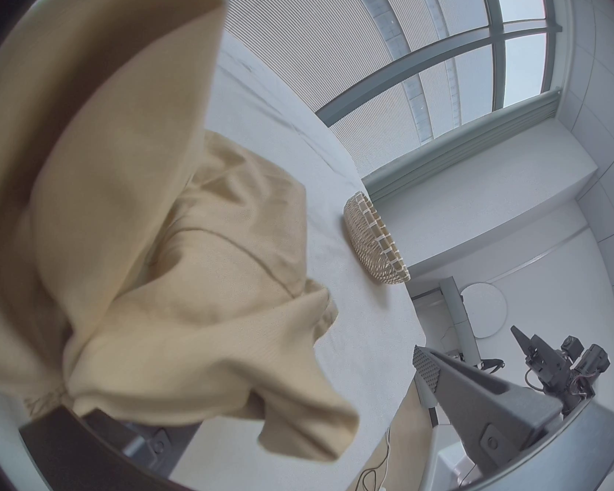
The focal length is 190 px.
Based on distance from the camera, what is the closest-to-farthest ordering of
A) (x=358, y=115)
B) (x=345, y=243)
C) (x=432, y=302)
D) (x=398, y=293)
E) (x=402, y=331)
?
1. (x=345, y=243)
2. (x=402, y=331)
3. (x=398, y=293)
4. (x=358, y=115)
5. (x=432, y=302)

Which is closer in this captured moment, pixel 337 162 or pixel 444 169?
pixel 337 162

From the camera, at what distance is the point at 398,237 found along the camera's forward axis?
1.76 metres

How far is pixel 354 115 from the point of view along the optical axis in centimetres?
117.7

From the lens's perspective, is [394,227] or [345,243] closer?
[345,243]

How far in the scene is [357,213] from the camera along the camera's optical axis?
408 millimetres

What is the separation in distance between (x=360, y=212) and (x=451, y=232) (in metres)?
1.64

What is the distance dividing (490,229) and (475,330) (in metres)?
1.16

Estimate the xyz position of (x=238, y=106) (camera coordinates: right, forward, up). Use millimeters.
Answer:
(-137, 318, 272)

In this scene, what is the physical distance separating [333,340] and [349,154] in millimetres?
1522

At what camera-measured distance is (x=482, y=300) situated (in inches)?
62.12

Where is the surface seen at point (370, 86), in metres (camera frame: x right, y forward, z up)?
(0.399, 1.001, 1.057)

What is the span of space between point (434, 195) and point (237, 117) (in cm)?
192.2

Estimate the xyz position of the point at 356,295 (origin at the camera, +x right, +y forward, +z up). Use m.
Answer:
(0.096, 0.355, -0.097)

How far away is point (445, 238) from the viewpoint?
1.52 m

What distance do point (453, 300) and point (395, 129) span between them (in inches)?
70.23

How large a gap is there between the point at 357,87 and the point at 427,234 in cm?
138.3

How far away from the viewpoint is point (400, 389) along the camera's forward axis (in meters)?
0.34

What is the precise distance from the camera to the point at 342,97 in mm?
1109

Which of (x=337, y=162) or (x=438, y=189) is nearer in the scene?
(x=337, y=162)

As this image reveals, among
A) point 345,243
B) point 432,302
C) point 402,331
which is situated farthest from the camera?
point 432,302

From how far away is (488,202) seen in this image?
4.315 feet

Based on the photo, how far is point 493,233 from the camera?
1405 millimetres
